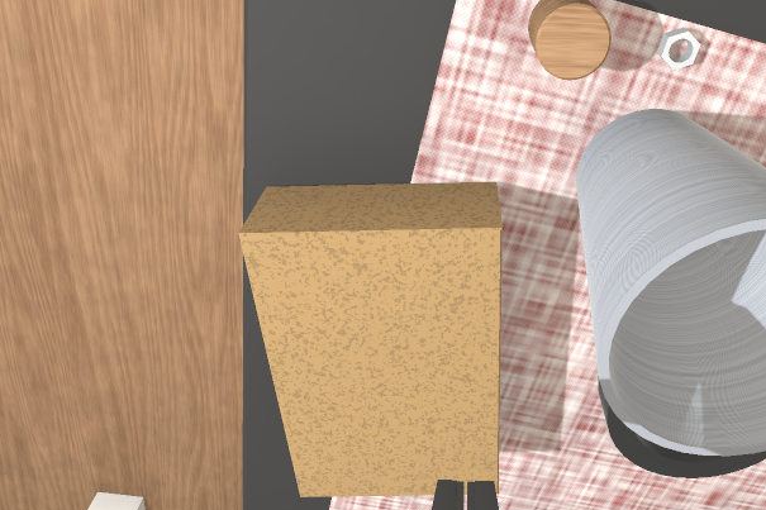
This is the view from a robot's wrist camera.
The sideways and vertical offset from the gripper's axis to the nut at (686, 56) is 0.08 m right and 0.06 m up.
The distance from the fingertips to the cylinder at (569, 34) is 0.15 m.
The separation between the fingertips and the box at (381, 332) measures 0.13 m.
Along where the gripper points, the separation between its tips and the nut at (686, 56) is 0.15 m.
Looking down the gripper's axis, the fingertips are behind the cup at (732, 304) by 0.10 m.
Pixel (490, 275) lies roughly 0.12 m from the fingertips.
